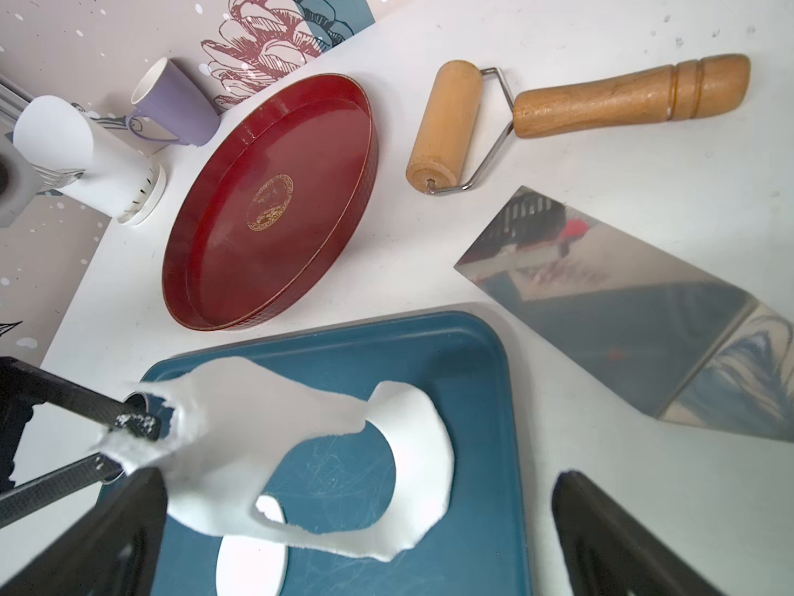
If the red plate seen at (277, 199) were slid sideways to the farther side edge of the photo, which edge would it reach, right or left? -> right
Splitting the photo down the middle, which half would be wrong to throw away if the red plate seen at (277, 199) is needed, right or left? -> left
